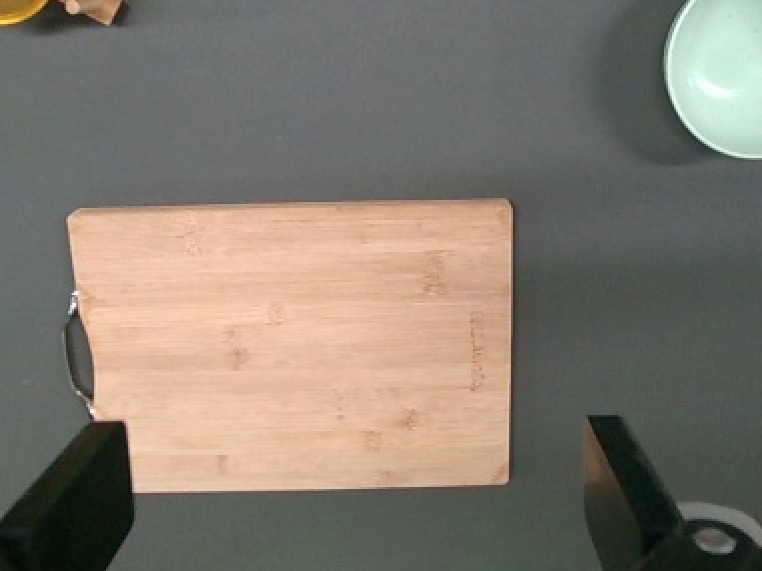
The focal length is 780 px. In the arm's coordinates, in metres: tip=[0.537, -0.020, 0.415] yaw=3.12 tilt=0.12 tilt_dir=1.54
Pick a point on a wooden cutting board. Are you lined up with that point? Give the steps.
Wooden cutting board: pixel (289, 345)
Going straight down, the gripper lands at: (396, 138)
Error right in the image ≈ -0.086 m
Error up in the image ≈ -0.160 m
Image right, in the arm's axes = (cos(yaw), sin(yaw)) = (cos(3.12), sin(3.12)) = (-1.000, 0.022)
Image up, in the arm's axes = (-sin(yaw), cos(yaw)) = (-0.022, -1.000)
Move = error right * image right + error up * image up = -0.086 * (-1.000, 0.022) + (-0.160) * (-0.022, -1.000) = (0.090, 0.158) m
Target = tip + move = (0.537, -0.020) + (0.090, 0.158) = (0.627, 0.138) m
Length of the move = sqrt(0.090^2 + 0.158^2) = 0.182 m
Lined up (within 0.02 m)? 0.182 >= 0.02, so no
